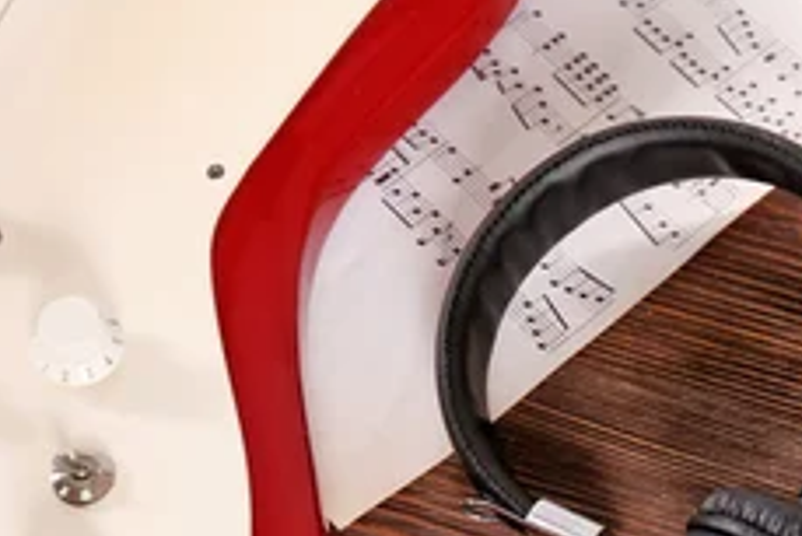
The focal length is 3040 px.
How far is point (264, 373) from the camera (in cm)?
88.5
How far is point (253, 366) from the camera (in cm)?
88.4
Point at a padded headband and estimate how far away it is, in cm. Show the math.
Position in the image: (562, 218)
Edges: (439, 376), (754, 127)
Apparent span = sqrt((754 - 439)^2 + (376 - 127)^2) = 402 px
Actual span: about 11.9 cm
Depth = focal length * actual span / apparent span = 3040 * 11.9 / 402 = 90.0 cm
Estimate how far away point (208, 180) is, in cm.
90.6
